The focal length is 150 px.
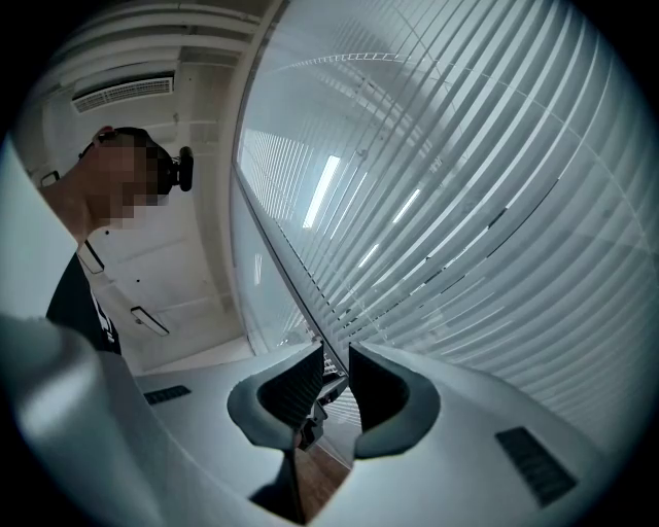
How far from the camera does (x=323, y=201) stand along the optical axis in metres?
0.308

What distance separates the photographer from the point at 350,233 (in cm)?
27.9

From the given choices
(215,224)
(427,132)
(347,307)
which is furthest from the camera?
(215,224)

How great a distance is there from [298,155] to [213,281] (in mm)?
2939

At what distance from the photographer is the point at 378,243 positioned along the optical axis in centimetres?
24.2

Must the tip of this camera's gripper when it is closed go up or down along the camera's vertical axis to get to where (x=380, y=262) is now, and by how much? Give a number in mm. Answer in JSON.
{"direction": "up", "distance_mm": 52}

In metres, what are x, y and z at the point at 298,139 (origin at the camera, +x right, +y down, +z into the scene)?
(-0.080, -0.299, 0.317)

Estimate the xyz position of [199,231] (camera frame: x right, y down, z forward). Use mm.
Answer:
(-1727, -410, 1659)

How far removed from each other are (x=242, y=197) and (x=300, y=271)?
0.597 meters

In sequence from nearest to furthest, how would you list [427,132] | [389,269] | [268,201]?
[427,132] < [389,269] < [268,201]

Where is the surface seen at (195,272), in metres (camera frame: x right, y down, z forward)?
(-2.164, 0.158, 2.010)

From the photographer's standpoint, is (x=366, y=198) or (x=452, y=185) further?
(x=366, y=198)

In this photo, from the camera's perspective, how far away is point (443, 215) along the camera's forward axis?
0.163 metres

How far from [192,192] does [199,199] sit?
0.114 meters

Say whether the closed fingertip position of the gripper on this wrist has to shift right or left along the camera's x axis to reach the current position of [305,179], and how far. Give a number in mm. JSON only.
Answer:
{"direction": "left", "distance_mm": 53}

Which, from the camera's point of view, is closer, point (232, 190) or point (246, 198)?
point (246, 198)

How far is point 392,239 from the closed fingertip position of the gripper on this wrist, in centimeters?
17.6

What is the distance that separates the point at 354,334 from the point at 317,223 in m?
0.253

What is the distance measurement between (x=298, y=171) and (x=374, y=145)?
0.692ft

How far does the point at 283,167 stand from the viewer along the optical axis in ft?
1.264

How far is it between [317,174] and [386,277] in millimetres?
249

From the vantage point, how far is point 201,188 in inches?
53.45

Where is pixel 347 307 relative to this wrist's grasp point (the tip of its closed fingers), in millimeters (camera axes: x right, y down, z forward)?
(41, 42, 213)

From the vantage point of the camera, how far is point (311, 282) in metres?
0.394

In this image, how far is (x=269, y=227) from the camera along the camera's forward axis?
1.670 feet

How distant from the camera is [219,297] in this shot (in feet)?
8.982

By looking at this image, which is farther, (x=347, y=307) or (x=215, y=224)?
(x=215, y=224)
